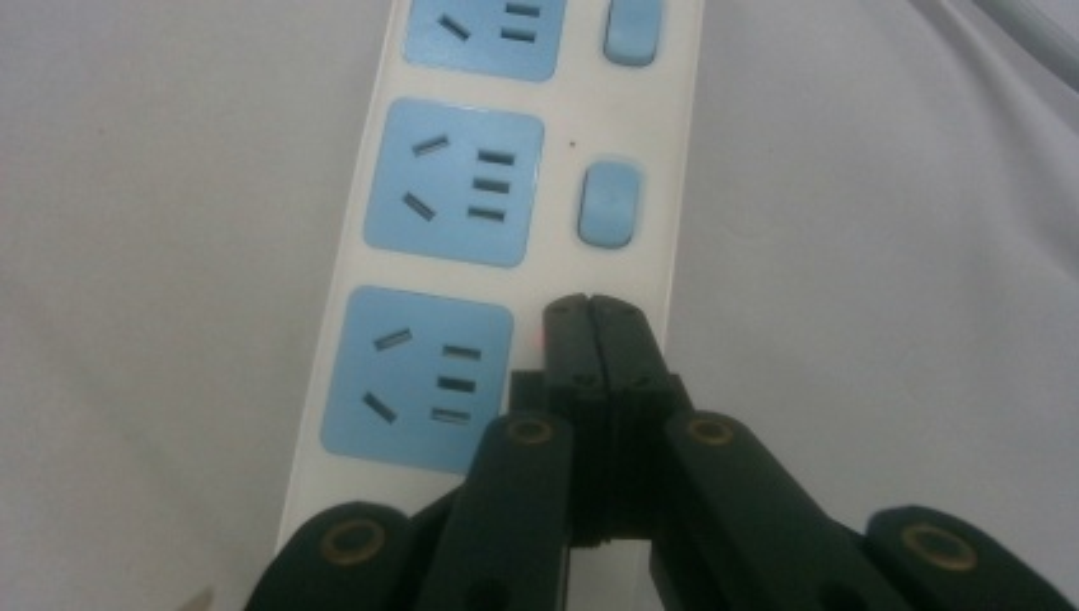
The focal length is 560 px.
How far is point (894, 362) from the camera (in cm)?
14.2
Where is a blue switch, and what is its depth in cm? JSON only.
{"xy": [612, 179], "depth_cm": 11.6}
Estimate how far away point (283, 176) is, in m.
0.148
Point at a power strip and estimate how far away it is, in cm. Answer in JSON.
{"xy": [515, 199], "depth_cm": 11.7}
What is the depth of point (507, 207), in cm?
11.7
